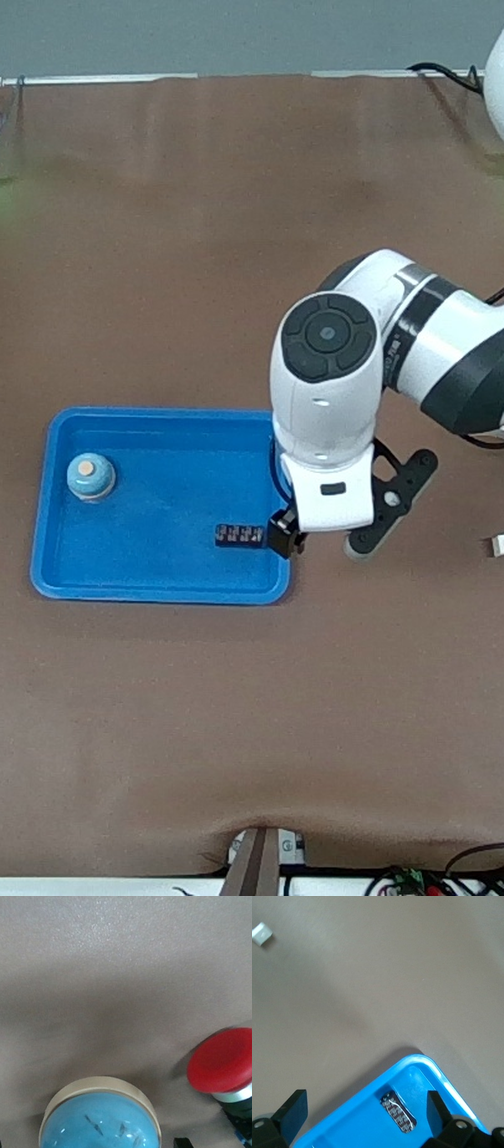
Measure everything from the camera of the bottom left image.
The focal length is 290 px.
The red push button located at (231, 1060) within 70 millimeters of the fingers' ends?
No.
